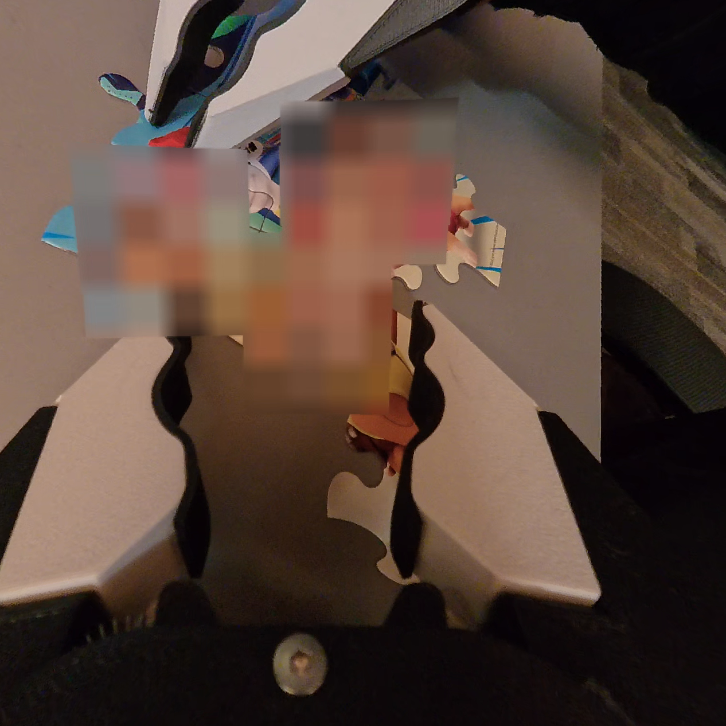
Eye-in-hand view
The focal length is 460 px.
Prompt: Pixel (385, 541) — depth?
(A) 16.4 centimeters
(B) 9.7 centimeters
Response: (A) 16.4 centimeters

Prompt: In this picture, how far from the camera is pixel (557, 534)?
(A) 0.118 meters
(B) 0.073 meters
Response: (B) 0.073 meters

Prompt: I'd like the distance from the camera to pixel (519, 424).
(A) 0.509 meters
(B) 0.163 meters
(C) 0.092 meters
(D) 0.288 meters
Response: (C) 0.092 meters

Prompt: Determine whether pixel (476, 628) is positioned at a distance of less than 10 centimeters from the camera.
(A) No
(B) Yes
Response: (B) Yes

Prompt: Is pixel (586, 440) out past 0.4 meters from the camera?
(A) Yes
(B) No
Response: (B) No

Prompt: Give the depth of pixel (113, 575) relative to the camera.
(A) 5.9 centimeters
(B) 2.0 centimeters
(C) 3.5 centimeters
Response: (A) 5.9 centimeters

